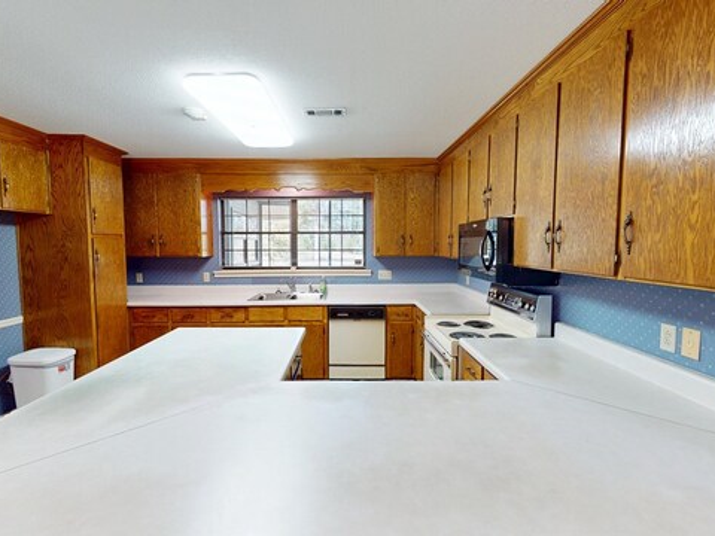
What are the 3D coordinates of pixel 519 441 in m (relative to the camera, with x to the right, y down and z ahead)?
(0.44, 0.47, 1.02)

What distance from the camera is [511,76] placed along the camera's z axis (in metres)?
1.91

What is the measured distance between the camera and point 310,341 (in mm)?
3592

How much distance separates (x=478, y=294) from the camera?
347 cm

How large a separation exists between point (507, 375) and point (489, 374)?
236mm

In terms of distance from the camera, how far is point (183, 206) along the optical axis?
3687mm

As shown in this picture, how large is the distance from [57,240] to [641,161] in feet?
12.4

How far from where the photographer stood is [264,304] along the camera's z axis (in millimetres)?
3534

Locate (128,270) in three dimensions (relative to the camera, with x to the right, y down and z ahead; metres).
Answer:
(-2.50, 0.02, 3.99)

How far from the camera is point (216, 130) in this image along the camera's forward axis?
8.85 ft

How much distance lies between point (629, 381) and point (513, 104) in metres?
1.51

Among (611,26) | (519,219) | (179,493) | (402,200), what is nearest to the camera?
(179,493)

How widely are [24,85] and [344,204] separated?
280 cm

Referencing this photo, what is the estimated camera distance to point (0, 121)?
2475 millimetres

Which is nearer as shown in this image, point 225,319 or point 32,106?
point 32,106

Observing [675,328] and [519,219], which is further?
[519,219]

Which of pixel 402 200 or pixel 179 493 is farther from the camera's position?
pixel 402 200

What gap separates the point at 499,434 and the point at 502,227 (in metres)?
1.38

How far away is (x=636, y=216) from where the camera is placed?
1.23 meters

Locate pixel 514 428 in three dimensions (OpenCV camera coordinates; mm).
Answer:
(456, 467, 1090)

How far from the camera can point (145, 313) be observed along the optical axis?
11.6 feet

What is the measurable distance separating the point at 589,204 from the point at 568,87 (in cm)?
55

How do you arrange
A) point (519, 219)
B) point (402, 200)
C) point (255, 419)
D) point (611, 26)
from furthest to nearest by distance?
point (402, 200), point (519, 219), point (611, 26), point (255, 419)
